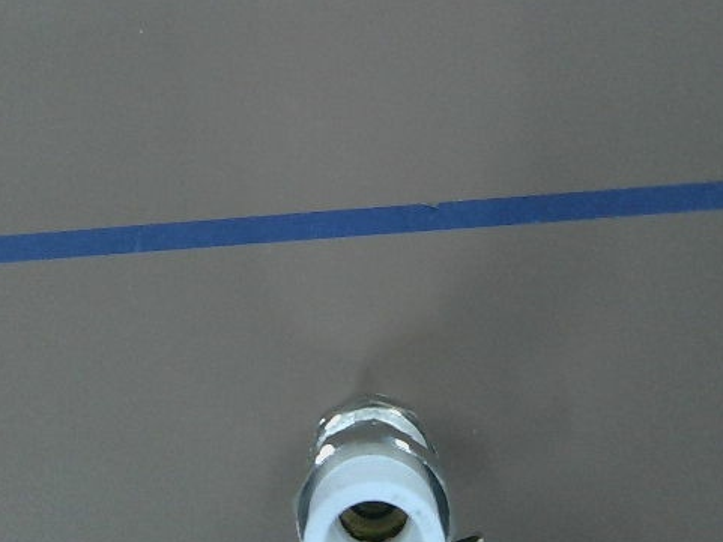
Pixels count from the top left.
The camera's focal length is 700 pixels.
Estimate how far from the lens the PPR valve @ x=366, y=490 is. (Unit: mm) No need to be exact.
=> 182
point x=215, y=129 further than 300 millimeters from cam
=> nope
How far away from the viewer does point x=547, y=239 sit? (Unit: mm) No need to be exact.
=> 228
Please give distance of point x=215, y=129 from the PPR valve @ x=366, y=490. (Unit: mm) No need to be exact.
=> 122
What's the distance to point x=516, y=371 from the camera position? (Unit: mm) No need to be exact.
=> 232
How far does the camera sit from point x=528, y=158? (Unit: mm) No need to be exact.
=> 226
